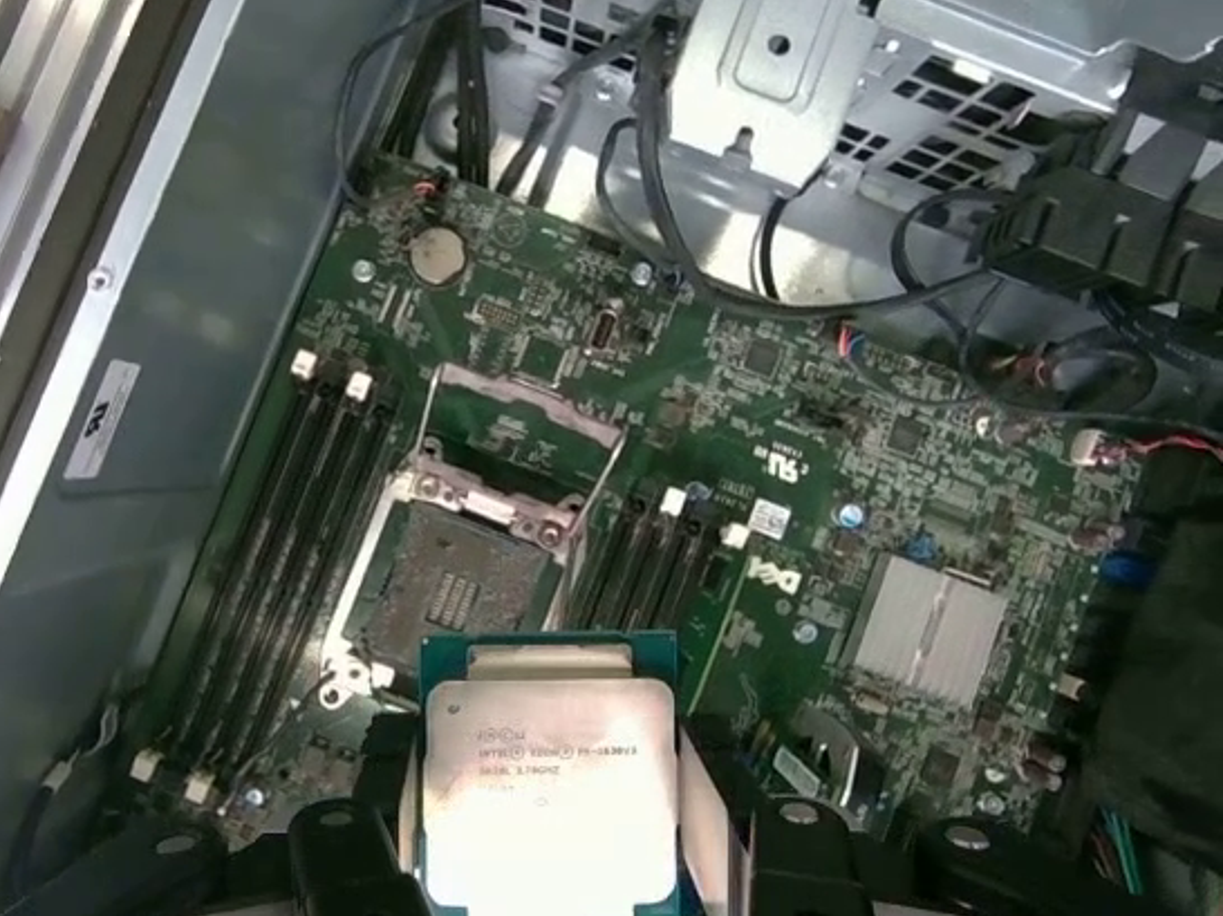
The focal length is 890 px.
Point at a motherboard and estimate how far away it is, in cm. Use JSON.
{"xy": [514, 437], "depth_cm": 32.1}
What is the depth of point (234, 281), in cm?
25.8
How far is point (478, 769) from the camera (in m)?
0.15
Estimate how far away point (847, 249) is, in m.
0.34
